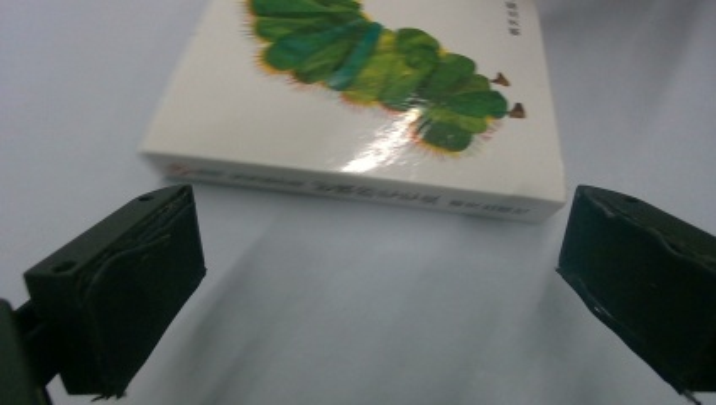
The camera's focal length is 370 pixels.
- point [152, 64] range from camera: 0.146m
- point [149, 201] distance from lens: 0.073m
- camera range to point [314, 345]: 0.104m
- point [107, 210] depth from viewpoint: 0.120m
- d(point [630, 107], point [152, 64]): 0.191m
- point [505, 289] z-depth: 0.112m
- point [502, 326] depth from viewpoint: 0.108m
